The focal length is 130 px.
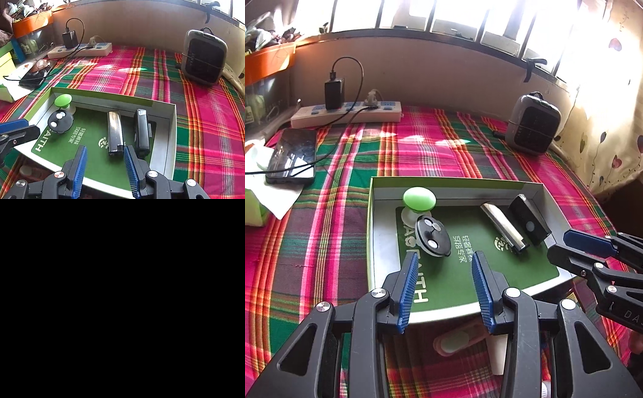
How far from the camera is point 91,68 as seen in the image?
1.189ft

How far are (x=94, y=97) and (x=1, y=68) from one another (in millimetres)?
506

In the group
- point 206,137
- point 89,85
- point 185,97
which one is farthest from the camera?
point 89,85

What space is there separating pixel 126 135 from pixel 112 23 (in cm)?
47.8

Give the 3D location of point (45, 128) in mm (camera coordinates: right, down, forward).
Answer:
(-140, 50, 207)

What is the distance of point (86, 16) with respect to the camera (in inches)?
19.46

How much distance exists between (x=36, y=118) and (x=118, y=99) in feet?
0.523

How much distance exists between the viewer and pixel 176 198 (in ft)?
0.200

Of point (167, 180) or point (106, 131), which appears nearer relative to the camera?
point (167, 180)

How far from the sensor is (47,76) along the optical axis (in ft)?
1.095

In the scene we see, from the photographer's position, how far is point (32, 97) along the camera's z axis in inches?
11.12

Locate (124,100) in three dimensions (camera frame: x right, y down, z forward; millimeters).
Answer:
(3, 2, 220)

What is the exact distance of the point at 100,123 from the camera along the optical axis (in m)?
0.217

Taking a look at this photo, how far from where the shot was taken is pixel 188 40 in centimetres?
27.2

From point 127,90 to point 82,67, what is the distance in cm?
17.0

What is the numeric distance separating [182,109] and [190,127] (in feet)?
0.148

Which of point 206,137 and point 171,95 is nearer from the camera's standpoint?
point 206,137

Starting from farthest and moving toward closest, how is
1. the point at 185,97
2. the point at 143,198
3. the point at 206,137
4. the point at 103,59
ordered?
1. the point at 103,59
2. the point at 185,97
3. the point at 206,137
4. the point at 143,198

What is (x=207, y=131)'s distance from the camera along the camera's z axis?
20.1cm

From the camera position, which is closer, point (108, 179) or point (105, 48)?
point (108, 179)

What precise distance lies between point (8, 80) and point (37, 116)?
0.183 m

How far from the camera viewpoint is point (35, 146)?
0.177m

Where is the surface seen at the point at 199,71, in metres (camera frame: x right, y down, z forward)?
(0.200, -0.078, 0.293)
